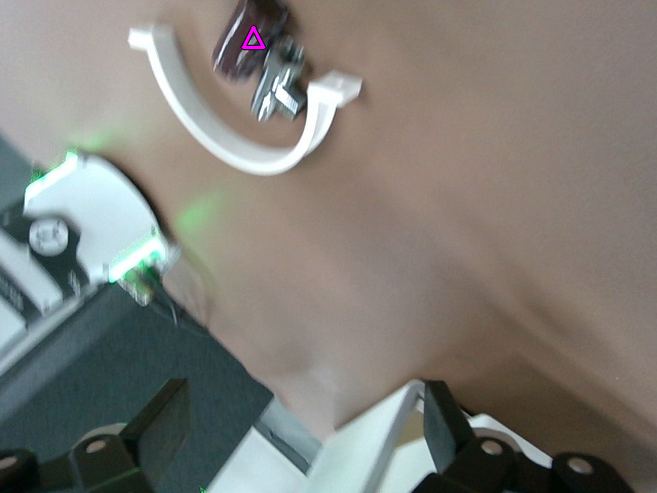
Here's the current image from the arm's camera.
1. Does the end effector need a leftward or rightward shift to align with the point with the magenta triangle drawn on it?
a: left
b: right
a
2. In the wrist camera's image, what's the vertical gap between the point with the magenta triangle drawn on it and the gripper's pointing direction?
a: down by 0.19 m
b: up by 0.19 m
b
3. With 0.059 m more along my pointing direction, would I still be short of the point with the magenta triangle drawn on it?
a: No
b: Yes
b
